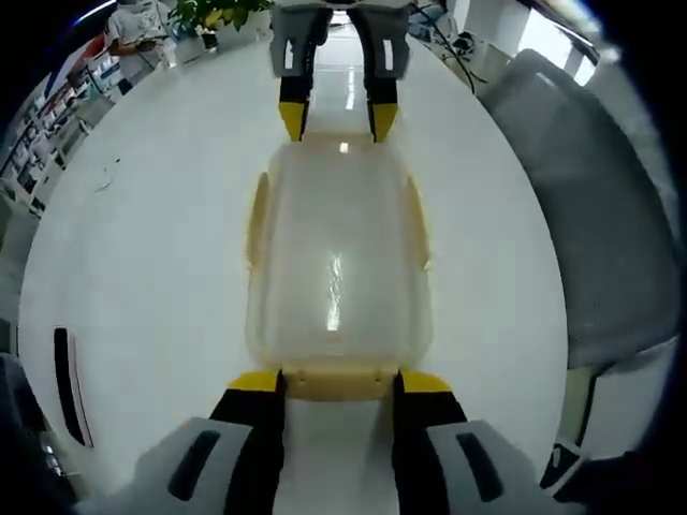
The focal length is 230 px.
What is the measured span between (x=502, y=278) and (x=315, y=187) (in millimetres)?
164

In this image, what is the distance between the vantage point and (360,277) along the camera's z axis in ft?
0.47

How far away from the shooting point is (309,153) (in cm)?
18.0

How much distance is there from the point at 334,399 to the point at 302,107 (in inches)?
8.00

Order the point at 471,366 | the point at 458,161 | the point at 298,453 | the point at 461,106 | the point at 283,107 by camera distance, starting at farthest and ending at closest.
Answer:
the point at 461,106
the point at 458,161
the point at 283,107
the point at 471,366
the point at 298,453

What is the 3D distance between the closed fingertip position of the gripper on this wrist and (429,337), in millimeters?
59

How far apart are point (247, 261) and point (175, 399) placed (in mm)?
118

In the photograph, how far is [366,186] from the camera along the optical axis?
16.9cm

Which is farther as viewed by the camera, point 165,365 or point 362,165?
point 362,165

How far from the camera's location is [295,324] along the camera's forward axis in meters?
0.13

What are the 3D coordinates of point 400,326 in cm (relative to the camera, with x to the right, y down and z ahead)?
(3.6, 3.8, 13.2)

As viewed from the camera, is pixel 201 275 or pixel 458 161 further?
pixel 458 161

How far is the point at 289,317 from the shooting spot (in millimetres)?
133

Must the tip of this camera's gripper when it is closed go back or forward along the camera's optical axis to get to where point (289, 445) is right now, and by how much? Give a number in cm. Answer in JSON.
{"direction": "back", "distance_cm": 2.1}

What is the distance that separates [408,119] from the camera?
0.686 feet

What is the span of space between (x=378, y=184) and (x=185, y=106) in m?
0.36

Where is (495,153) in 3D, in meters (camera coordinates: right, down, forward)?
(0.184, -0.133, 0.200)

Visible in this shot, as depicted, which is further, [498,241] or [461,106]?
[461,106]

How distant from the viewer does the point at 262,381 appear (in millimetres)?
89

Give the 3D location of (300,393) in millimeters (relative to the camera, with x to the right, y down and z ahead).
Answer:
(-22, 69, 107)

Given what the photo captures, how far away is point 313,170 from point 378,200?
0.06 meters

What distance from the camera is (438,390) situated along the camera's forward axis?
8.0 cm

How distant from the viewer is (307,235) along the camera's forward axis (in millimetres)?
152

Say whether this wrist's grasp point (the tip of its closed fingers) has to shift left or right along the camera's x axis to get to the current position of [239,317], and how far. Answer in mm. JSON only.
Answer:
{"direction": "left", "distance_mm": 62}

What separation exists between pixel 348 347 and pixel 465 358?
7.9 cm

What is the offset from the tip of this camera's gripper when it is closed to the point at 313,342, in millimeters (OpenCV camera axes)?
(-13, -5, 3)

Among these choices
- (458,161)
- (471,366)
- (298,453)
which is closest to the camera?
(298,453)
